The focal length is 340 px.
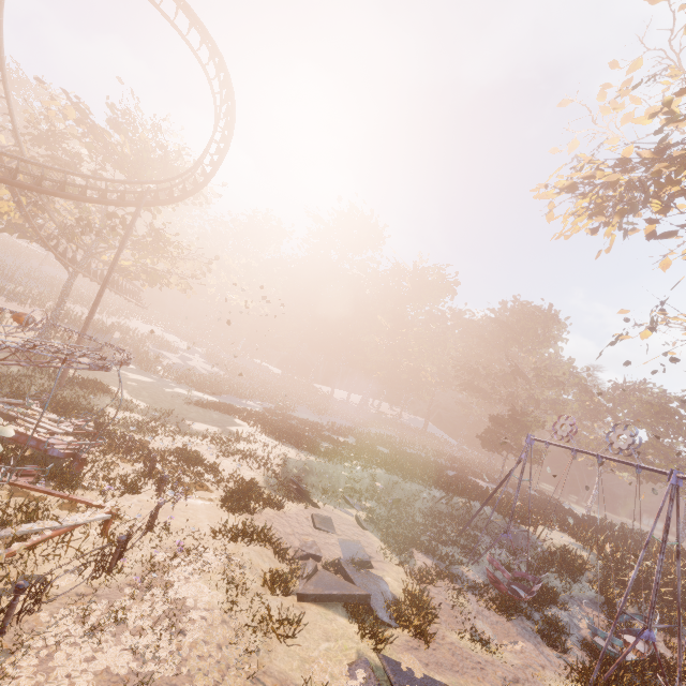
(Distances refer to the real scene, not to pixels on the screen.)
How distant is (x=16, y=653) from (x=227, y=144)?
78.5 ft

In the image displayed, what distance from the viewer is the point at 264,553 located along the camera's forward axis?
983 cm

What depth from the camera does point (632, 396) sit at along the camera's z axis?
49.2 m

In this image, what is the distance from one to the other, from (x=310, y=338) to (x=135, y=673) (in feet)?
198

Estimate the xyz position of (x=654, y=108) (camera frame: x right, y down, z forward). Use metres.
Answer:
(14.21, -10.68, 15.65)

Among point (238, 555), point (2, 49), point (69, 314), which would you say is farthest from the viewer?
point (69, 314)

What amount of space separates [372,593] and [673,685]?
30.7 feet

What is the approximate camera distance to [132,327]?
4428cm

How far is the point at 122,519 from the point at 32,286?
145 ft

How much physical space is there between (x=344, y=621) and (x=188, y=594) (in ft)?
12.8

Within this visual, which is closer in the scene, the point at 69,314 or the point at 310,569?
the point at 310,569

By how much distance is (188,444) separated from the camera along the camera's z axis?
54.9 ft

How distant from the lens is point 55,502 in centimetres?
884

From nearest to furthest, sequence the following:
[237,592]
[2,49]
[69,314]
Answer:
[237,592] < [2,49] < [69,314]

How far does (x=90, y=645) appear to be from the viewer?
5.34 meters

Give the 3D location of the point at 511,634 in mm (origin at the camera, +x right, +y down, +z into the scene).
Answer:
(5472, 9432, 11117)

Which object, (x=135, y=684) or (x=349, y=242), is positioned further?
(x=349, y=242)

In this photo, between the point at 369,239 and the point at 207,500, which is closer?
the point at 207,500

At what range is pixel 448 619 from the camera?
10.5m

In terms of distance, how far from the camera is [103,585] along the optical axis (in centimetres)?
662

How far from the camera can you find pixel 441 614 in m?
10.6

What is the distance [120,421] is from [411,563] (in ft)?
48.0

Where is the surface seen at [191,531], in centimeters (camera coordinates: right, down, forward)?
(-425, 527, 961)
